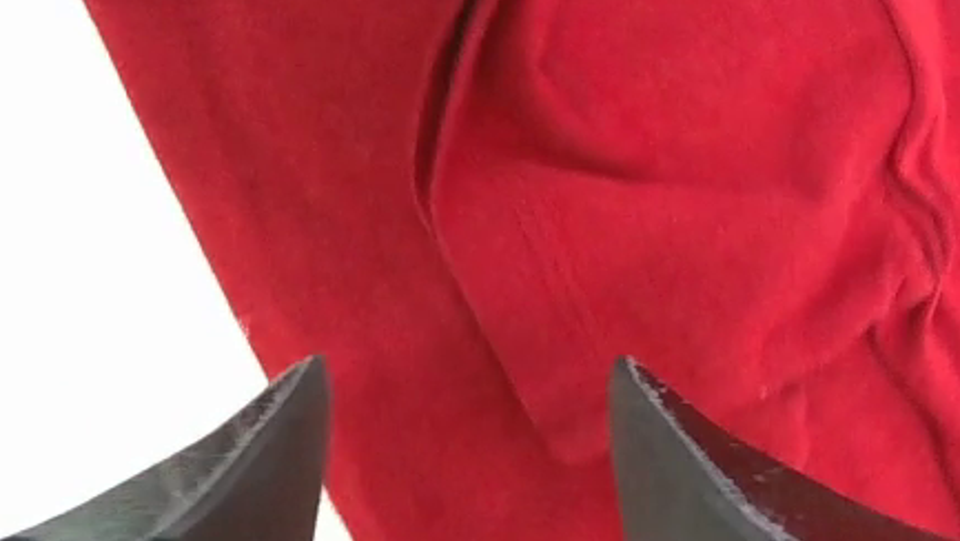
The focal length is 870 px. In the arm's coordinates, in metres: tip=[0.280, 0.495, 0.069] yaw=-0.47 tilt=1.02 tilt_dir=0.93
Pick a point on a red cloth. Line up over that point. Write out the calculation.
Red cloth: pixel (699, 72)
Where the gripper would land: (411, 387)
Gap right in the picture ≈ 0.067 m
Gap up in the picture ≈ 0.074 m
Picture right, in the arm's axes = (cos(yaw), sin(yaw)) = (cos(-0.47), sin(-0.47)) = (0.892, -0.453)
Picture up, in the arm's axes = (-sin(yaw), cos(yaw)) = (0.453, 0.892)
Move = gap right × picture right + gap up × picture up = 0.067 × (0.892, -0.453) + 0.074 × (0.453, 0.892) = (0.093, 0.036) m
Target = tip + move = (0.280, 0.495) + (0.093, 0.036) = (0.373, 0.531) m
Length of the move = √(0.093² + 0.036²) = 0.100 m
Lined up to begin with (within 0.02 m)? 0.100 ≥ 0.02, so no
